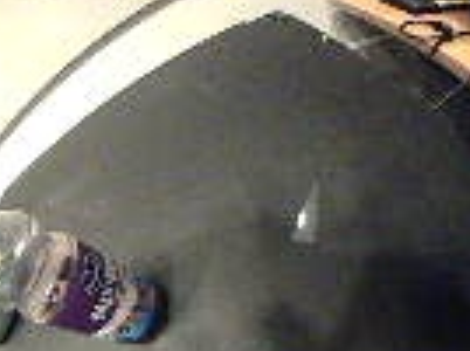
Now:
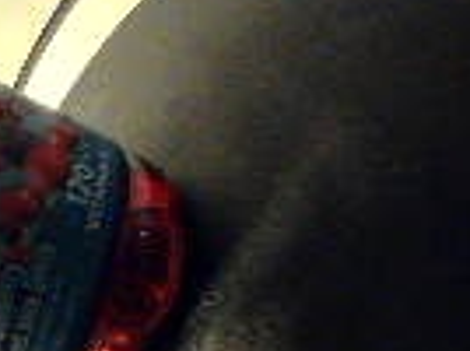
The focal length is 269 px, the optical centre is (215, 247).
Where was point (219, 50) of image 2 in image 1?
[179, 231]
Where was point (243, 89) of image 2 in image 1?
[185, 260]
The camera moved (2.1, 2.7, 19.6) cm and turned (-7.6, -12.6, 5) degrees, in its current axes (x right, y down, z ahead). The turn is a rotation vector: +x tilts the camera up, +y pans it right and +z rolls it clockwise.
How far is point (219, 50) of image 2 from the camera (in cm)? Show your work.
Same point in image 1: (179, 231)
Lens distortion: too large to triangulate
Estimated depth ≈ 9.9 cm
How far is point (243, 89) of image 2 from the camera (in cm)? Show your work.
Same point in image 1: (185, 260)
Lens distortion: too large to triangulate
Estimated depth ≈ 7.8 cm
